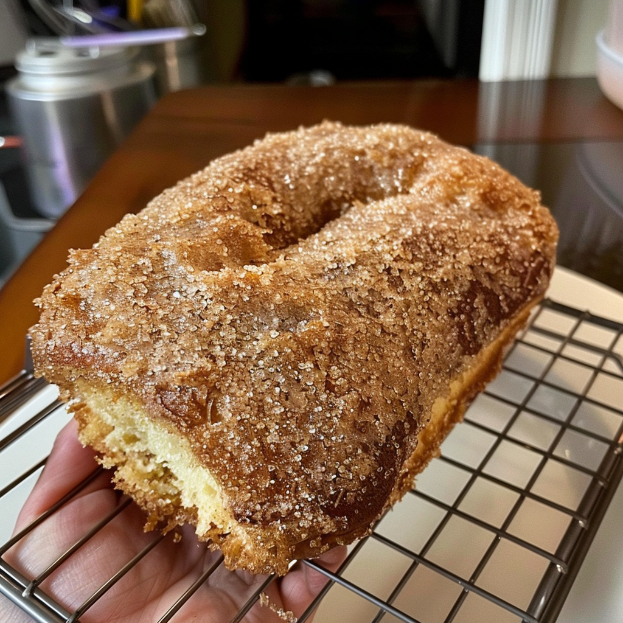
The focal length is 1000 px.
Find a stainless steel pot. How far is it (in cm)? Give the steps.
Pixel: (75, 114)
Edges: (34, 204), (103, 48)
Apparent size = √((103 − 34)² + (204 − 48)²) = 171 px
Real size ≈ 20.0 cm
Depth = focal length × real size ÷ apparent size = 1000 × 20.0 ÷ 171 = 117.0 cm
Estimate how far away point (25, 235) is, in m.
1.129
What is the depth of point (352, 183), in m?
0.581
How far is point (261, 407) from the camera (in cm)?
46.1
